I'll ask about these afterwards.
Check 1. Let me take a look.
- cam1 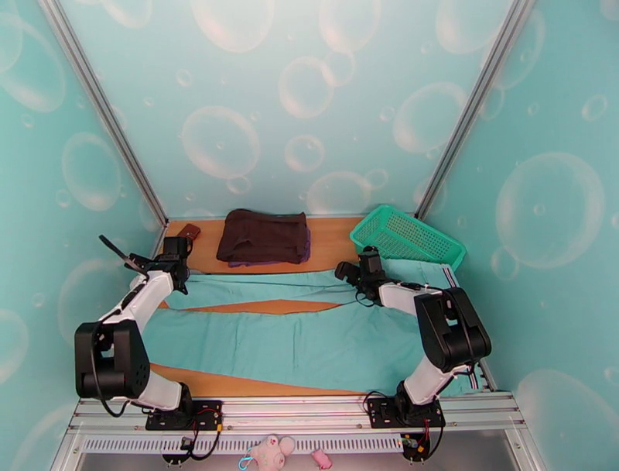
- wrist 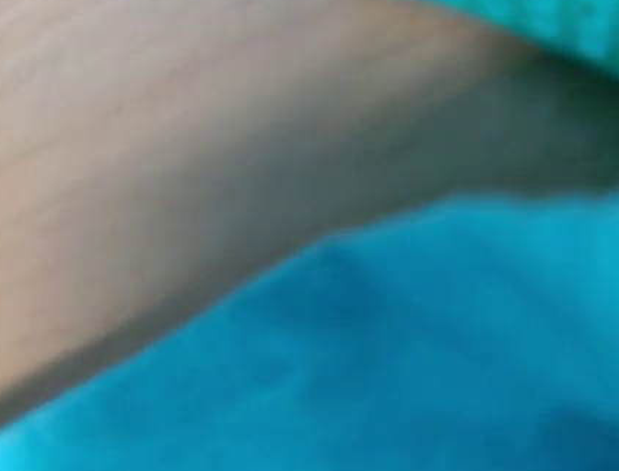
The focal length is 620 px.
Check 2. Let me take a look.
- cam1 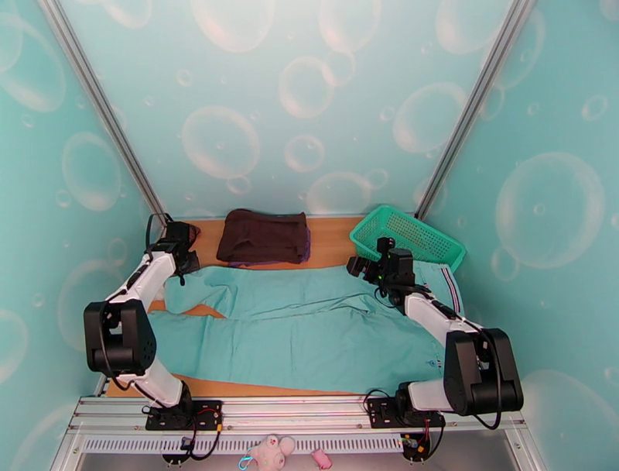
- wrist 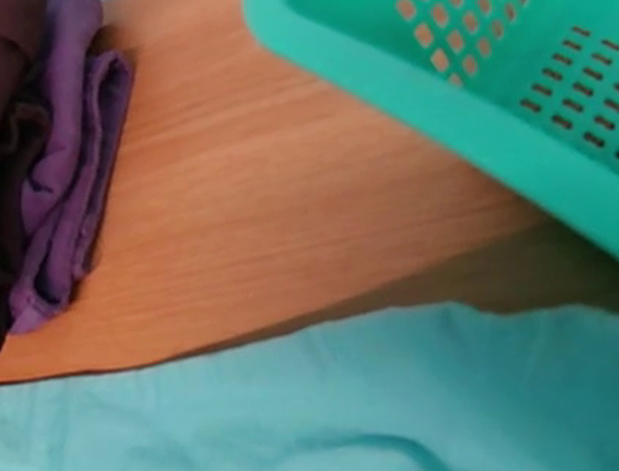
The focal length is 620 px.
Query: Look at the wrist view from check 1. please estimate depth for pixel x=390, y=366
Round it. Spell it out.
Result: eleven centimetres
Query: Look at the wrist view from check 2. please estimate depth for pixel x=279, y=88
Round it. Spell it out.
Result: twenty-nine centimetres
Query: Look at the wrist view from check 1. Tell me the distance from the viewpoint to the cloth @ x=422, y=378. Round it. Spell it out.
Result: eleven centimetres
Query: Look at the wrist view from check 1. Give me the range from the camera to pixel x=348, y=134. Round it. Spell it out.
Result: fourteen centimetres
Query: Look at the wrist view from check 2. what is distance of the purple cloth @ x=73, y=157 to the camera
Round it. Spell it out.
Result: thirty centimetres
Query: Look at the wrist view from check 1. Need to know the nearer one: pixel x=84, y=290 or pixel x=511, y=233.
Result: pixel x=511, y=233
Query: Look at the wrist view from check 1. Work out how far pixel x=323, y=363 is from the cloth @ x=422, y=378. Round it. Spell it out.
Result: two centimetres
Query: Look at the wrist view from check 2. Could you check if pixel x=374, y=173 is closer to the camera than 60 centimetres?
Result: yep
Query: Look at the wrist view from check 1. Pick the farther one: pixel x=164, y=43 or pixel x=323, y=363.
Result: pixel x=164, y=43
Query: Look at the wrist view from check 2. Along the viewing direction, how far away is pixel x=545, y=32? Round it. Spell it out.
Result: twenty-four centimetres
